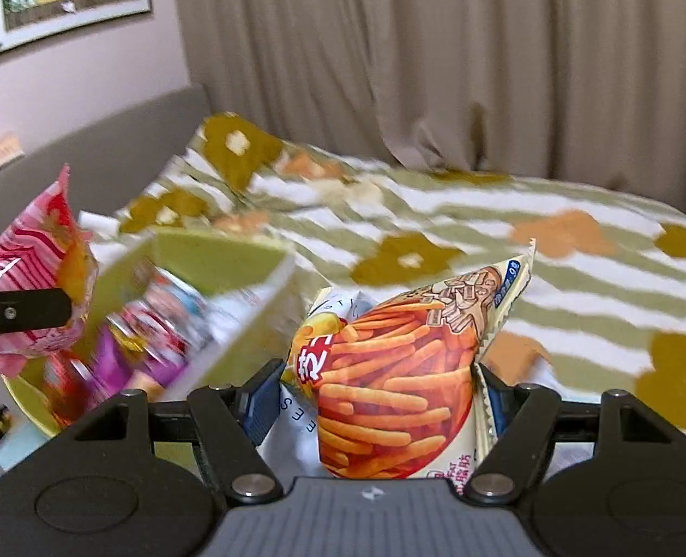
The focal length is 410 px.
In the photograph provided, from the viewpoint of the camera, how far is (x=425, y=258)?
904mm

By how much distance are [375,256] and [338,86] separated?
80.6 centimetres

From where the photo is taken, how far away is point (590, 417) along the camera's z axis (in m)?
0.076

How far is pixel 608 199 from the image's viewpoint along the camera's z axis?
3.229 feet

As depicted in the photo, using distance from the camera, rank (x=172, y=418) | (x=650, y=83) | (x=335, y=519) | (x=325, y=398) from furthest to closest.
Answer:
(x=650, y=83), (x=325, y=398), (x=172, y=418), (x=335, y=519)

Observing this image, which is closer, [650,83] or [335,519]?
[335,519]

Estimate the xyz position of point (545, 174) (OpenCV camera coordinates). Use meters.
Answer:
(0.698, -0.364, 1.254)

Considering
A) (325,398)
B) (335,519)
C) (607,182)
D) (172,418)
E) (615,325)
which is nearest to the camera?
(335,519)

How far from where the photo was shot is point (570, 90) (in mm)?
1059

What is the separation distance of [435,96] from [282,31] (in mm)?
663

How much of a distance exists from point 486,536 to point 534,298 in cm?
79.7

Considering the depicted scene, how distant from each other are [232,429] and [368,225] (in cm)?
100.1

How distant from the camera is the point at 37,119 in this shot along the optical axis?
3.331 ft

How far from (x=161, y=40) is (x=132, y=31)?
0.164 m

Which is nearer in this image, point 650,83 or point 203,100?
point 650,83

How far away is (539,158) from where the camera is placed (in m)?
1.222

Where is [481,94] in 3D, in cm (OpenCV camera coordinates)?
(42.3, -57.6, 111.8)

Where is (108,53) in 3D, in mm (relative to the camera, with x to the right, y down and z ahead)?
(-926, -859, 1203)

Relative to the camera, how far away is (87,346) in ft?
1.431

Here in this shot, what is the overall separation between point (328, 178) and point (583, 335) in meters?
0.936

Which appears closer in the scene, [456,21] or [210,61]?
[456,21]

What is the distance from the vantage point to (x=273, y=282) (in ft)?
1.297

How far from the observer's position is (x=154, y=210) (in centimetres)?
117.1
